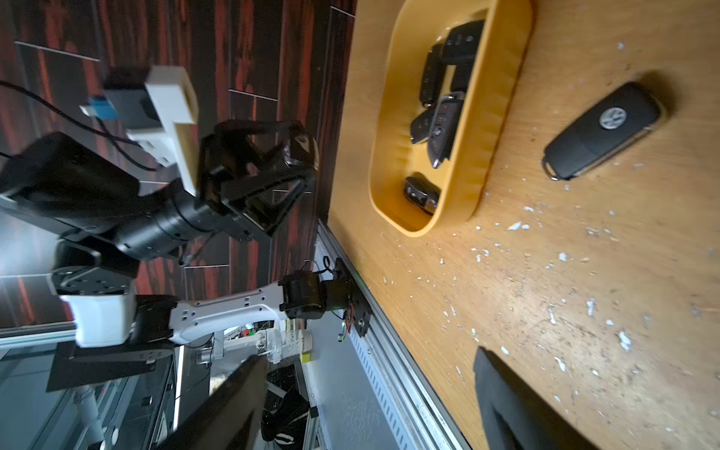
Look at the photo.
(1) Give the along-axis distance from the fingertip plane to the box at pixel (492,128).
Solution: Around 19.1 cm
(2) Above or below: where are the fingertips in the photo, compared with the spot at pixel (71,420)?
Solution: Above
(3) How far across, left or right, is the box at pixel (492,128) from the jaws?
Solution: 12.0 cm right
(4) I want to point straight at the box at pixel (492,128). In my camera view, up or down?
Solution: Up
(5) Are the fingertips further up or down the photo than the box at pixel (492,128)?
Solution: Down
